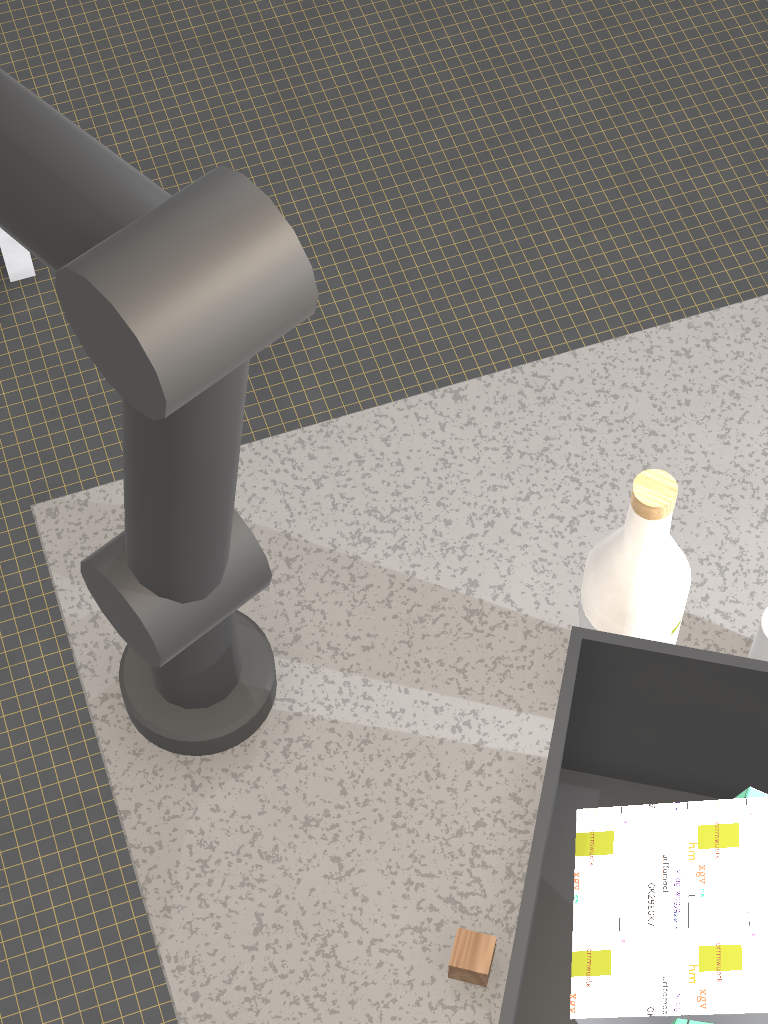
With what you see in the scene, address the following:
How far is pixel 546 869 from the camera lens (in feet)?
4.730

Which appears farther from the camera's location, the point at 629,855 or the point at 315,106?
the point at 315,106

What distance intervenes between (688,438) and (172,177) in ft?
4.926

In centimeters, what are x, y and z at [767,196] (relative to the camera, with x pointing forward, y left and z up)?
(291.6, -58.6, 48.2)

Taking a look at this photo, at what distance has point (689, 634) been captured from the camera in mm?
1548

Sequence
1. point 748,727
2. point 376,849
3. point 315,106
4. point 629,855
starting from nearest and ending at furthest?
point 629,855 → point 748,727 → point 376,849 → point 315,106

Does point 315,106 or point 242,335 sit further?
point 315,106

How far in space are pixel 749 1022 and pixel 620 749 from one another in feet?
0.900

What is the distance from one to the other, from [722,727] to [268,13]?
2.063 metres

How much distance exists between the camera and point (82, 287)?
961 mm

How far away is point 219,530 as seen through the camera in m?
1.238

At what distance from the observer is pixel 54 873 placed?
7.747 ft

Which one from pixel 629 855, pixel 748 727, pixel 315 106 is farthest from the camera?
pixel 315 106

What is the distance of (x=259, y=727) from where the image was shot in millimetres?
1505

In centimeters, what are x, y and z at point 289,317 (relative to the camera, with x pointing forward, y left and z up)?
(99.5, 4.9, 10.1)

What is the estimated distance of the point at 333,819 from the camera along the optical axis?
4.817ft

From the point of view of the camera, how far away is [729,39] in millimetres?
3090

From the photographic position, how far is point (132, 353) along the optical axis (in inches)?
37.86

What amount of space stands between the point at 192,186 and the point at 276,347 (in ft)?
5.880

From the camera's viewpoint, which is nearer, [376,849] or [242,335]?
[242,335]

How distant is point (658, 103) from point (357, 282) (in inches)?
23.29

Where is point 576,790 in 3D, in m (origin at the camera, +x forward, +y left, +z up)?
(1.475, -0.149, -0.215)

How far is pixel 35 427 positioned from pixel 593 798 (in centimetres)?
144.3
